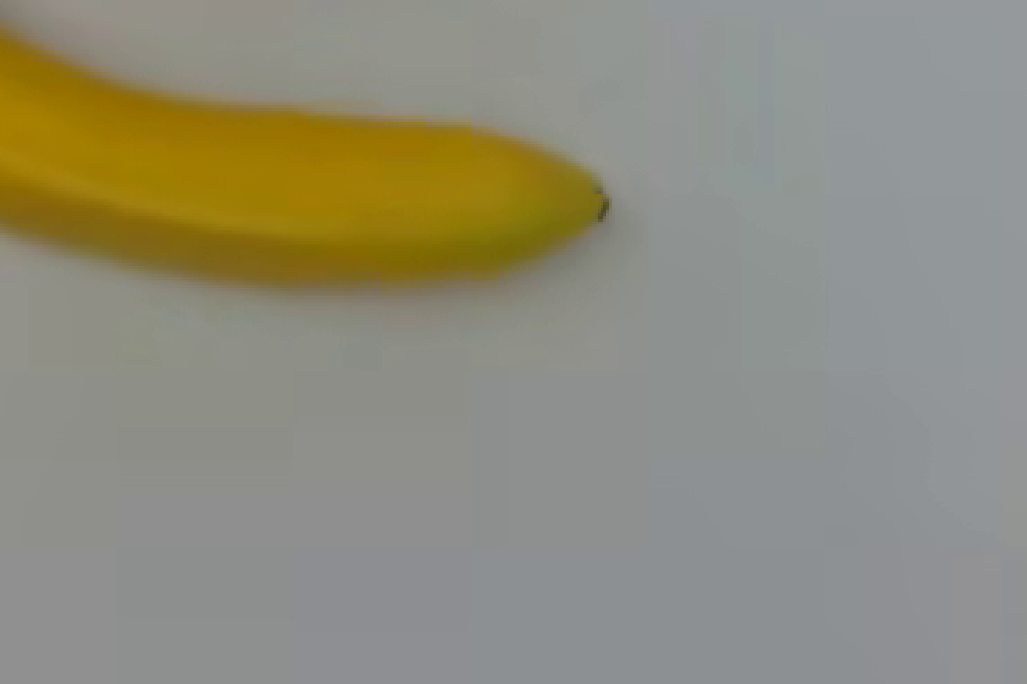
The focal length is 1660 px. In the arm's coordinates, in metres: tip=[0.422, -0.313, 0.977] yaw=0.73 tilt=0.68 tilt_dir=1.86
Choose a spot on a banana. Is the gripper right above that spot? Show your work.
Banana: at (125, 137)
Going straight down, the gripper lands at: (99, 549)
Error right in the picture ≈ -0.003 m
Error up in the picture ≈ 0.079 m
Picture right, in the arm's axes = (cos(yaw), sin(yaw)) = (cos(0.73), sin(0.73)) = (0.745, 0.667)
Picture up, in the arm's axes = (-sin(yaw), cos(yaw)) = (-0.667, 0.745)
Move = error right · picture right + error up · picture up = -0.003 · (0.745, 0.667) + 0.079 · (-0.667, 0.745) = (-0.055, 0.057) m
Target = tip + move = (0.422, -0.313) + (-0.055, 0.057) = (0.367, -0.256) m
Distance to move = √((-0.055)² + 0.057²) = 0.079 m
Lined up (within 0.02 m)? 0.079 ≥ 0.02, so no
